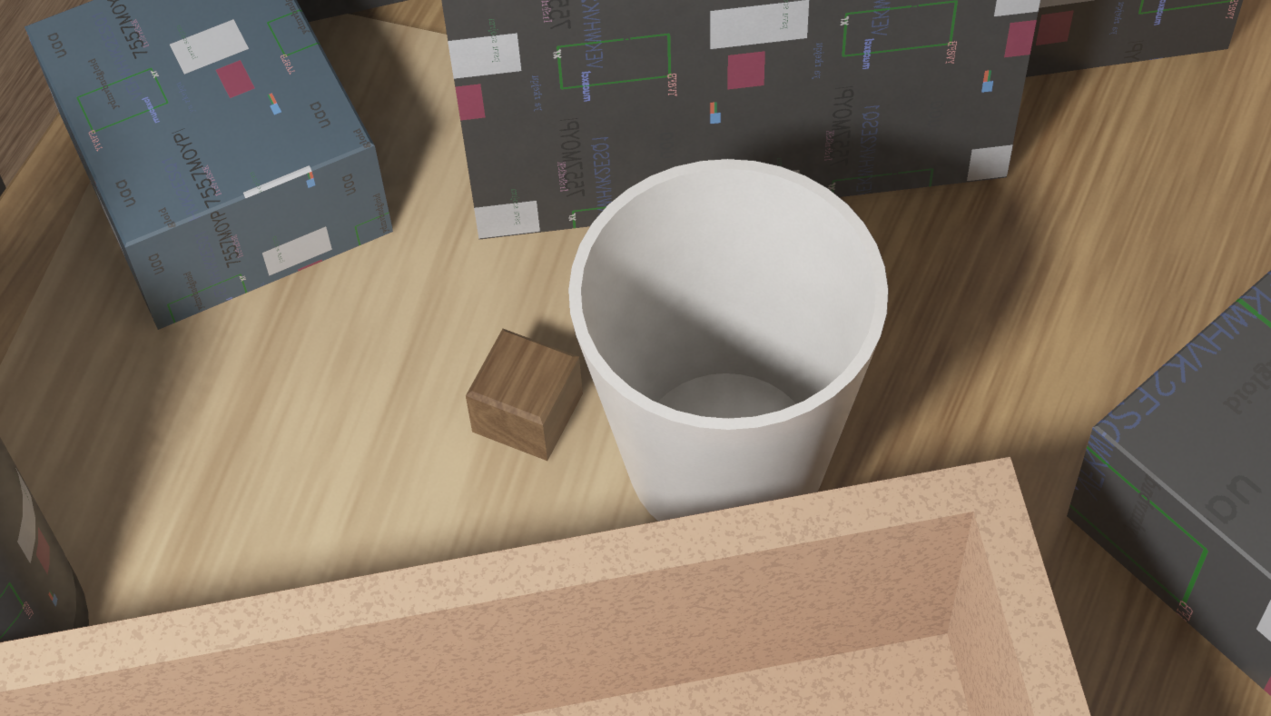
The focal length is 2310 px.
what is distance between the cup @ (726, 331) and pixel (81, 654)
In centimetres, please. 19.9 cm.
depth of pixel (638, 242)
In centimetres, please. 59.8 cm.
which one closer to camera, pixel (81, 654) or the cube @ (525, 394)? Pixel (81, 654).
